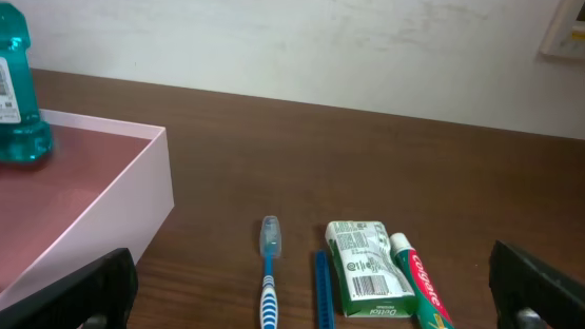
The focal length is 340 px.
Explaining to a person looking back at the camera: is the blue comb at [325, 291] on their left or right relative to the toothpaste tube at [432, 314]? right
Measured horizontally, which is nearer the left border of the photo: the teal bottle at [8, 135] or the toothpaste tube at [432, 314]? the teal bottle
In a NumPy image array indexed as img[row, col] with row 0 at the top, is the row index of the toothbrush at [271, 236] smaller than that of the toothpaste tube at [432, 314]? yes
